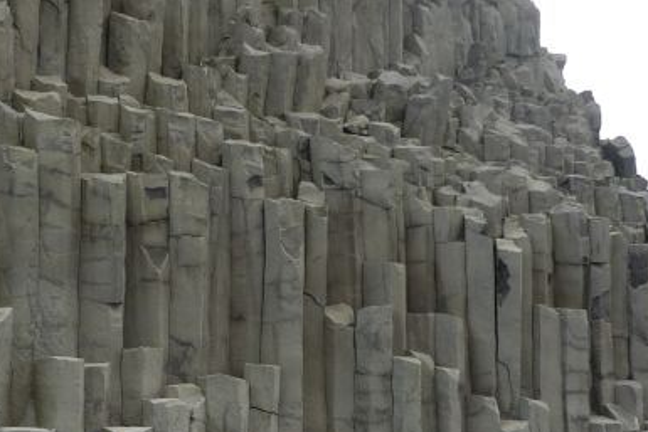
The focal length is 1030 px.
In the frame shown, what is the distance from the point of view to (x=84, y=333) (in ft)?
47.6

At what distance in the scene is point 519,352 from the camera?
62.5 ft

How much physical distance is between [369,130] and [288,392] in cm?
726

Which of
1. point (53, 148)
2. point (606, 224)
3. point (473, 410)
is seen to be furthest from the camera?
point (606, 224)

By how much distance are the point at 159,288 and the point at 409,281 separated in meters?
5.29

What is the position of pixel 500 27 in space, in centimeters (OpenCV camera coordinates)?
(502, -541, 3121)

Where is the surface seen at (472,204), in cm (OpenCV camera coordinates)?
(276, -20, 2014)

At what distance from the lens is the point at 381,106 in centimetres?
2328

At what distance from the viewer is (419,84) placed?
24115 mm

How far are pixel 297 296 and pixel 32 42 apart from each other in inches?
243

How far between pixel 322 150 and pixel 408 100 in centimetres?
544

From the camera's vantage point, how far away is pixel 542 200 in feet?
71.7

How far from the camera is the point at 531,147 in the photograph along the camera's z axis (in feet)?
84.2

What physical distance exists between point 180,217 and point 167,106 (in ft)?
10.9

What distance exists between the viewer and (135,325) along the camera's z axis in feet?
50.1

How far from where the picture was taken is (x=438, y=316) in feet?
59.9

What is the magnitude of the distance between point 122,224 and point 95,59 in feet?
14.3

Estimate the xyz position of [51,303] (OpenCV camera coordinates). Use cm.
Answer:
(-386, 123, 1420)

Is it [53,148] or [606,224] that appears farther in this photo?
[606,224]

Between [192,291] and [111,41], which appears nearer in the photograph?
[192,291]

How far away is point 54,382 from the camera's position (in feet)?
44.4

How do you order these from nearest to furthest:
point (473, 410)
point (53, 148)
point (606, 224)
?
1. point (53, 148)
2. point (473, 410)
3. point (606, 224)

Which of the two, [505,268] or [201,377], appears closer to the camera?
[201,377]
